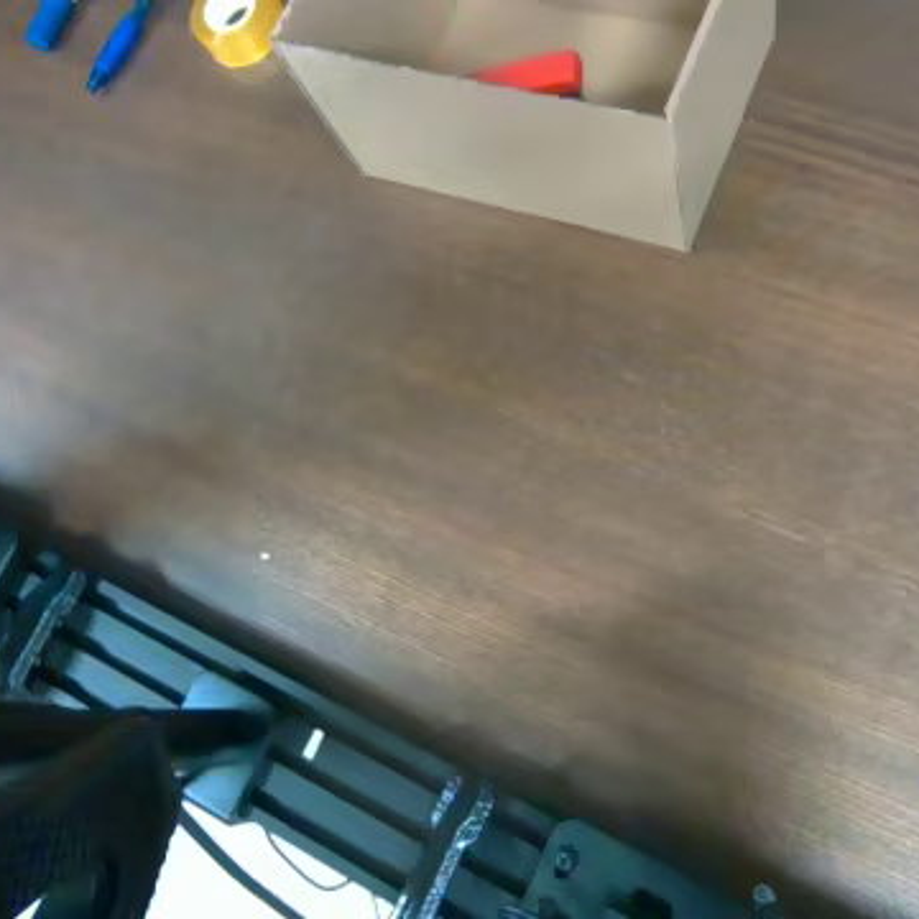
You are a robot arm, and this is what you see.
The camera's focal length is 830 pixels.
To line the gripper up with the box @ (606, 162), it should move 13 millimetres right and 38 millimetres up.
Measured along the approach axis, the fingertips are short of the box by 315 millimetres.
